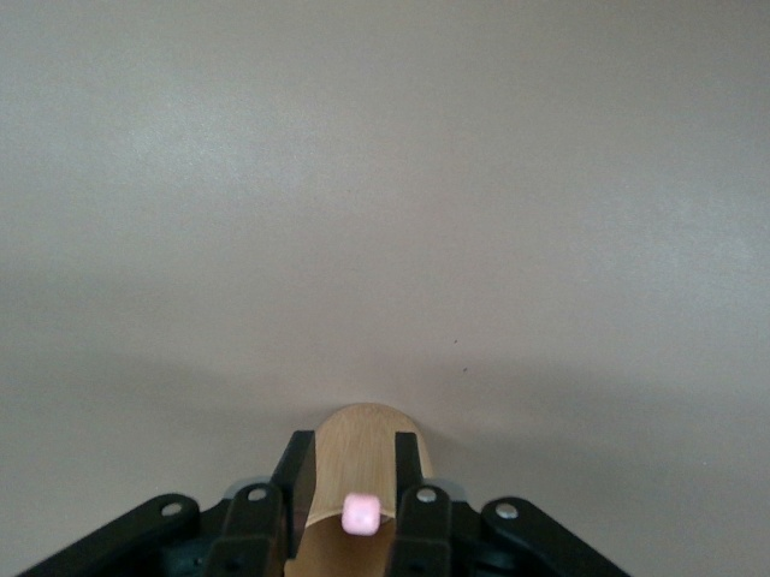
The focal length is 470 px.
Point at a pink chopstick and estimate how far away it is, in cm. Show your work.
Position in the image: (362, 516)
Edge pixels: (342, 514), (381, 514)
Size in the image = 381 − 342 = 39 px
Real size ≈ 1.2 cm
Depth = focal length × real size ÷ size in the image = 470 × 1.2 ÷ 39 = 14.5 cm
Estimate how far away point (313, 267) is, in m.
0.297
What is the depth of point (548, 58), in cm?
28.4
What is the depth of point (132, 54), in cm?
28.8
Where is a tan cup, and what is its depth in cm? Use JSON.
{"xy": [362, 439], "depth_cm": 24.4}
